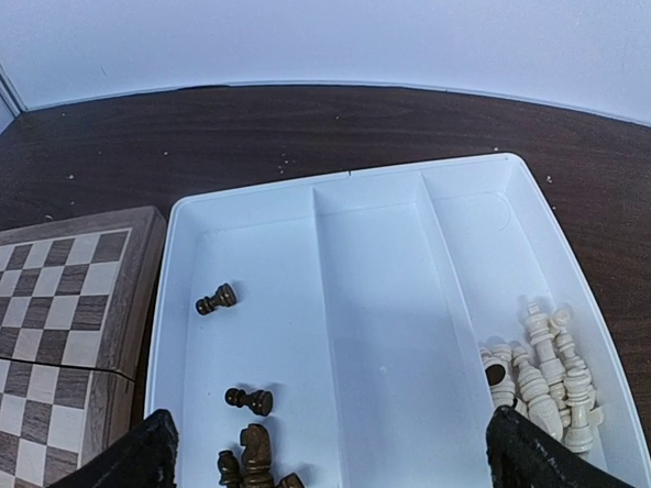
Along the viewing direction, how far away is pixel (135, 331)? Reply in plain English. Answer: Close to 23.9 centimeters.
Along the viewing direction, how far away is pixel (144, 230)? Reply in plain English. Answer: Close to 27.7 centimeters.
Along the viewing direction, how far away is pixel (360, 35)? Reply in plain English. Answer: Close to 38.8 centimeters.
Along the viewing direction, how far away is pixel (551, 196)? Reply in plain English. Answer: Close to 28.4 centimeters.
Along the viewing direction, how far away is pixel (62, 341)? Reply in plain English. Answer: Close to 22.2 centimeters.
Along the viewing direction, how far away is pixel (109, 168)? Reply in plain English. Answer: Close to 37.5 centimeters.
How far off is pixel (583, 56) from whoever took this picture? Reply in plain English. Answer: I'd estimate 32.7 centimeters.
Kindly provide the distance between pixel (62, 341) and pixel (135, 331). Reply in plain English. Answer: I'd say 6.2 centimeters.
